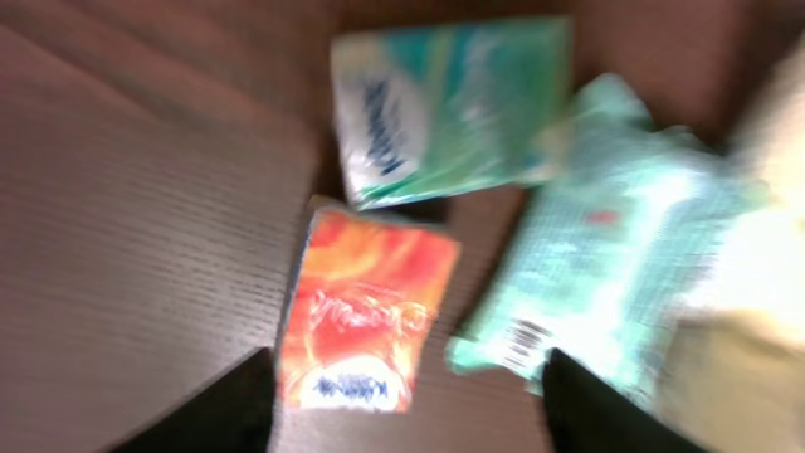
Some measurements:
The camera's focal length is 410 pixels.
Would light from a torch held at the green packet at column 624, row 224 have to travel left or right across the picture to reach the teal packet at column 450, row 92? left
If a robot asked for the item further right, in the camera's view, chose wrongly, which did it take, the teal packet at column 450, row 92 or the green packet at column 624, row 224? the teal packet
